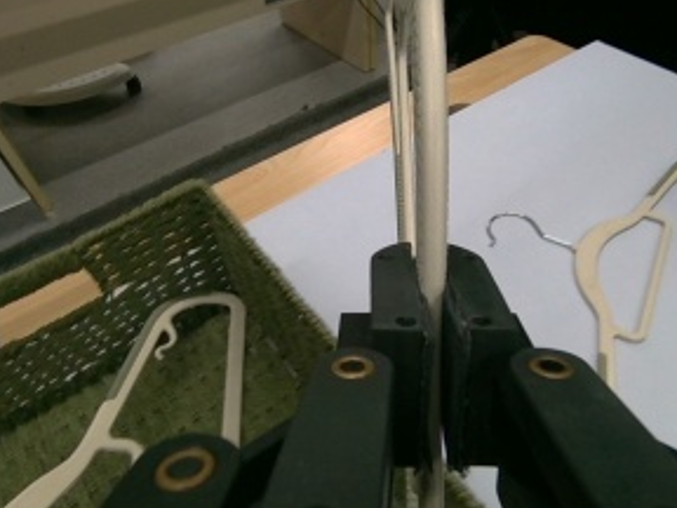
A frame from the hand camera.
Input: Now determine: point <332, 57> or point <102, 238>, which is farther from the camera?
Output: point <332, 57>
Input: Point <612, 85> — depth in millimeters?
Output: 618
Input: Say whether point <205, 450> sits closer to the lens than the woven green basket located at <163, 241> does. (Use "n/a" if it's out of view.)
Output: yes
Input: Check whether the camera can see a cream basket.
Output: no
